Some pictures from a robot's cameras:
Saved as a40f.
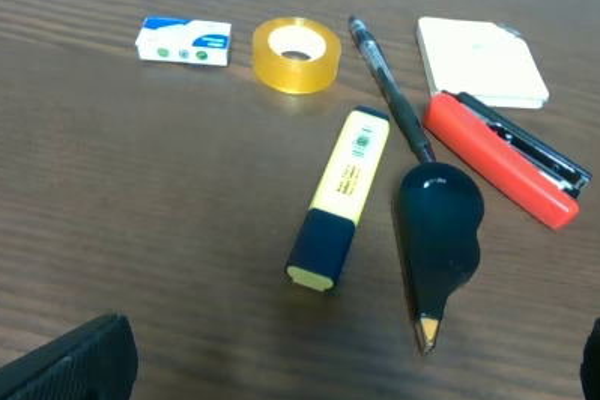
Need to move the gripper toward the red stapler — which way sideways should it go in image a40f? right
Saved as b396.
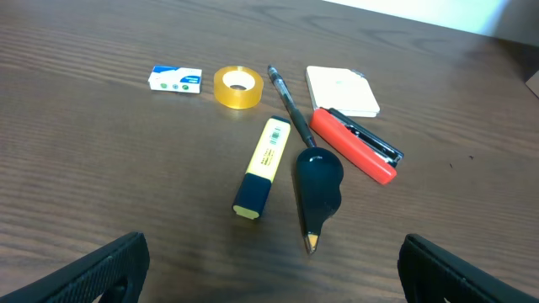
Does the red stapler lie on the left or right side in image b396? right
